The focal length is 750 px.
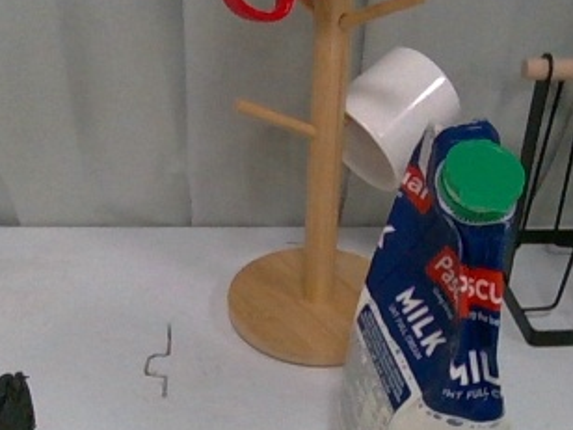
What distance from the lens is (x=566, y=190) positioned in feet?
1.91

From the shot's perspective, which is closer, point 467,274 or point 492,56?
point 467,274

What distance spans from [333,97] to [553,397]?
0.23 m

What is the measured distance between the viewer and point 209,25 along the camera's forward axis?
49.8cm

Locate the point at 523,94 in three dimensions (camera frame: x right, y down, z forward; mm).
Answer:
(175, -89, 558)

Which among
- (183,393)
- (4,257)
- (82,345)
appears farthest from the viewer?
(4,257)

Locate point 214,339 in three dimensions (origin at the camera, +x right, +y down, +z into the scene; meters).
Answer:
(-0.049, 0.084, 0.500)

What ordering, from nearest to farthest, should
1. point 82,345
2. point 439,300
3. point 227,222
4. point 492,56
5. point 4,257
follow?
point 439,300 < point 82,345 < point 492,56 < point 4,257 < point 227,222

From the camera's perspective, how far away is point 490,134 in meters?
0.29

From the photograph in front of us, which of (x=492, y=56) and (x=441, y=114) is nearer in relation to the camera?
(x=441, y=114)

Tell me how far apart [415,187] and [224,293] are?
0.23 meters

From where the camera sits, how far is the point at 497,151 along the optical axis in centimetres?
28.3

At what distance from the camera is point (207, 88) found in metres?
0.53

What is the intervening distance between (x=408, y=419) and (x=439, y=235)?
8.1cm

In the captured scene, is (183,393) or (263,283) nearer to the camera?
(183,393)

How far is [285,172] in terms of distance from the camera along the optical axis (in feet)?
1.92

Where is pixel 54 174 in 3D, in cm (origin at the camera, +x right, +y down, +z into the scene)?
(-18.1, -3.2, 57.4)

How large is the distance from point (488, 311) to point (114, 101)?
1.127 feet

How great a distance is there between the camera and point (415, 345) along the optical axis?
0.33 meters

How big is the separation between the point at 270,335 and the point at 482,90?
237 mm

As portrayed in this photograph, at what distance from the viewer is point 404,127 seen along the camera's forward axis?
0.46 meters

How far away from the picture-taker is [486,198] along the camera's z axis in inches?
10.72

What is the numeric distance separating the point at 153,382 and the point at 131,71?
0.715 ft
